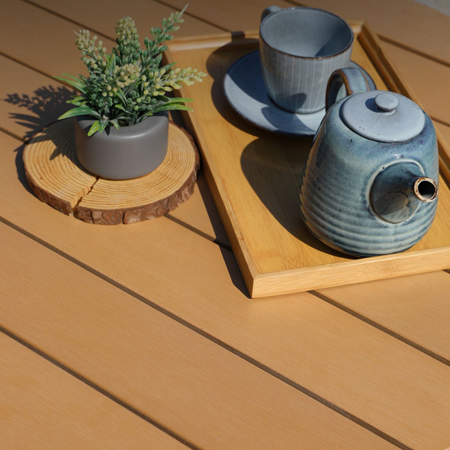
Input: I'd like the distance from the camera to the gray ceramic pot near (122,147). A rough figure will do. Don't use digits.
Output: seven hundred ninety-eight millimetres
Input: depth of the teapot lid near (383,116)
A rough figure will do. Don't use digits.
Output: seven hundred twenty-three millimetres
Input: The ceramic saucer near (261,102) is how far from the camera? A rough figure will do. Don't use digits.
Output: nine hundred nineteen millimetres
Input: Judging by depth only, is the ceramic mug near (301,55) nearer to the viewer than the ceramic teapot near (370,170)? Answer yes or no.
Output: no
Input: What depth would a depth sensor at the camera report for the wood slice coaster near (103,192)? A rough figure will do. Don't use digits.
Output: eight hundred thirty-one millimetres
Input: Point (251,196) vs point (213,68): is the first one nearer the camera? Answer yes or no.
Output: yes
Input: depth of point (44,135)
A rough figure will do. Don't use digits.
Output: eight hundred eighty-three millimetres
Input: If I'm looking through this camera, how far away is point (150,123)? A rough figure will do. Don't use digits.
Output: eight hundred five millimetres
